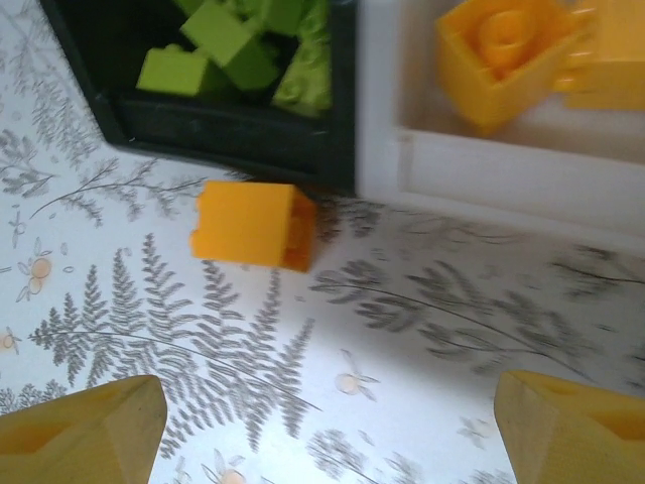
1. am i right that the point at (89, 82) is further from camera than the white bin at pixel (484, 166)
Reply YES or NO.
YES
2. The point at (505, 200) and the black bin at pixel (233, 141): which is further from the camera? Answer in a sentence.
I think the black bin at pixel (233, 141).
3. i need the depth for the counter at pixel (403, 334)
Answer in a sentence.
Its depth is about 159 millimeters.
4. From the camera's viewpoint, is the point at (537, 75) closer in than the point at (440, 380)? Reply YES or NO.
YES
